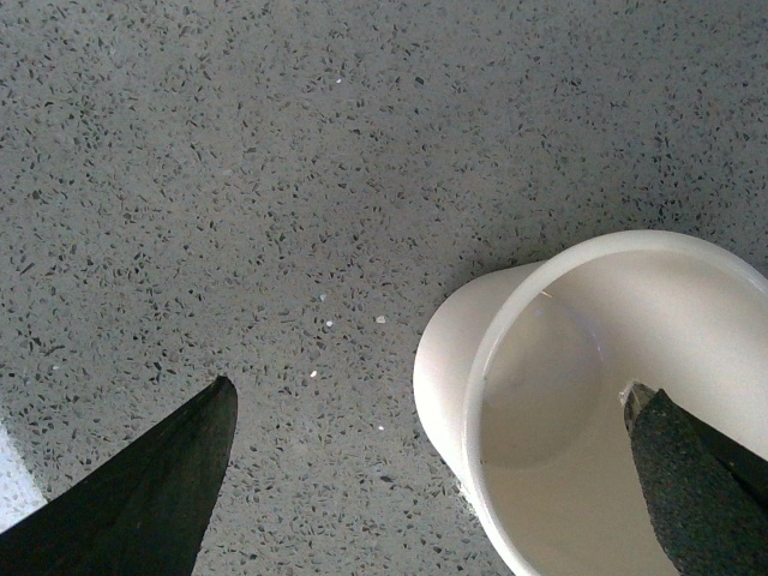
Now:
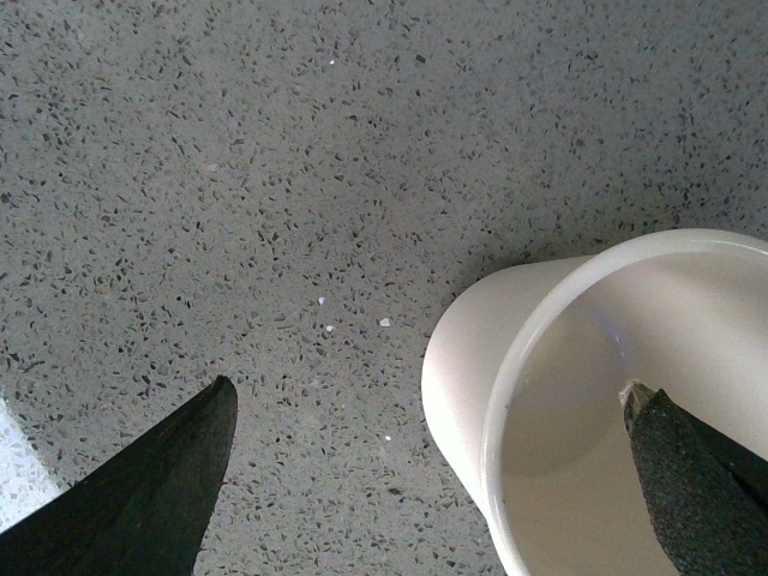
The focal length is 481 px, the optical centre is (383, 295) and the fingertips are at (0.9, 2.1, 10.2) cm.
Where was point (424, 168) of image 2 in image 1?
[420, 179]
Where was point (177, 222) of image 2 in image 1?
[192, 221]
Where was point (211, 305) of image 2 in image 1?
[221, 298]
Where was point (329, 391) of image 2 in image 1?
[327, 382]
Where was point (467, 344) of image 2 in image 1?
[453, 339]
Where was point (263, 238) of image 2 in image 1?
[271, 238]
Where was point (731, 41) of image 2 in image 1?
[702, 72]
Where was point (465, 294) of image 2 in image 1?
[454, 295]
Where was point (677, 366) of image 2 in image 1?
[651, 360]
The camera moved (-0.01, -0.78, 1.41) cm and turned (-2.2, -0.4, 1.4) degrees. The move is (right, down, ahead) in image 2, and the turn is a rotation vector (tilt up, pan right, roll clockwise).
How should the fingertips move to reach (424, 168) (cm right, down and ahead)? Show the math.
Same point in image 1: (420, 179)
Lens distortion: small
Without the rotation = (420, 179) rotated by (2.2, 0.4, -1.4) degrees = (421, 158)
Shift in y = 158 - 168 = -10 px
Pixels from centre = 158 - 295 = -137 px
Depth = (focal length * move down - pixels from centre * move ahead) / shift = (481 * (-0.78) - (-137) * 1.41) / (-10) = (-375.18 - (-193.17)) / (-10) = -182.01 / (-10) = 18.2 cm
Right of the camera = (x - centre x) * depth / focal length = (424 - 383) * 18.2 / 481 = 1.6 cm
Down from the camera = (y - centre y) * depth / focal length = (168 - 295) * 18.2 / 481 = -4.8 cm
From the fingertips = (right, down, depth) - fingertips = (1.6, -4.8, 18.2) - (0.9, 2.1, 10.2) = (0.7, -6.9, 8.0) cm
Is that point where the fingertips would close? no
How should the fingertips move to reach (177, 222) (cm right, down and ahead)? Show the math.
Same point in image 1: (192, 221)
Lens distortion: small
Without the rotation = (192, 221) rotated by (2.2, 0.4, -1.4) degrees = (193, 207)
Shift in x = 193 - 177 = 16 px
Pixels from centre = 193 - 383 = -190 px
Depth = (focal length * move right - pixels from centre * move ahead) / shift = (481 * (-0.01) - (-190) * 1.41) / 16 = (-4.81 - (-267.9)) / 16 = 263.09 / 16 = 16.4 cm
Right of the camera = (x - centre x) * depth / focal length = (177 - 383) * 16.4 / 481 = -7.0 cm
Down from the camera = (y - centre y) * depth / focal length = (222 - 295) * 16.4 / 481 = -2.5 cm
From the fingertips = (right, down, depth) - fingertips = (-7.0, -2.5, 16.4) - (0.9, 2.1, 10.2) = (-7.9, -4.6, 6.2) cm
Is that point where the fingertips would close? no
